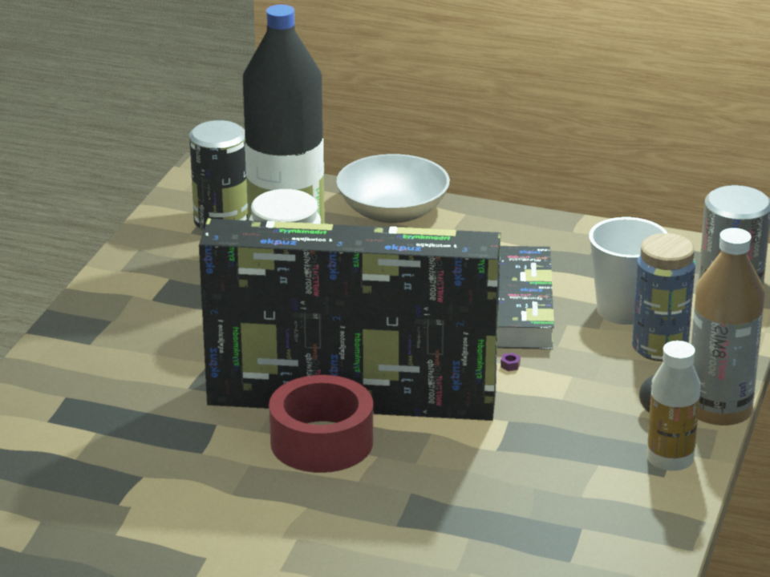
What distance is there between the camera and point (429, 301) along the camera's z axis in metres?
2.193

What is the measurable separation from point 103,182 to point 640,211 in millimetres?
1811

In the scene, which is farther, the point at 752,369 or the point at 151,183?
the point at 151,183

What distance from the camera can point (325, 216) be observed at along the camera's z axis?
8.635 ft

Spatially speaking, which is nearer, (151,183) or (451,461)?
(451,461)

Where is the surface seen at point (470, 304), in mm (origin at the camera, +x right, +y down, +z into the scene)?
(85, 16, 2190)

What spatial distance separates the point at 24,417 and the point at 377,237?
0.416 metres

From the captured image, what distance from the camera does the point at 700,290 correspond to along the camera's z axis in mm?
2200

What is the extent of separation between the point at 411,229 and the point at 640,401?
0.300 m

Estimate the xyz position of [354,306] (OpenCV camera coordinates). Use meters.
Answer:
(-0.031, 0.018, 2.205)

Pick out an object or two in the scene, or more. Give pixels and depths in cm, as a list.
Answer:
- can (218, 172): 254.7 cm
- bottle (674, 409): 214.8 cm

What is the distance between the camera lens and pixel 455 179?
9.818 ft

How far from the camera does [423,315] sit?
7.224ft

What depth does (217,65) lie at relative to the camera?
16.274 ft

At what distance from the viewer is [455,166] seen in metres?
2.982

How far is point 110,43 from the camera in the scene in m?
5.061

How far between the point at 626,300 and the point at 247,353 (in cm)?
43.7
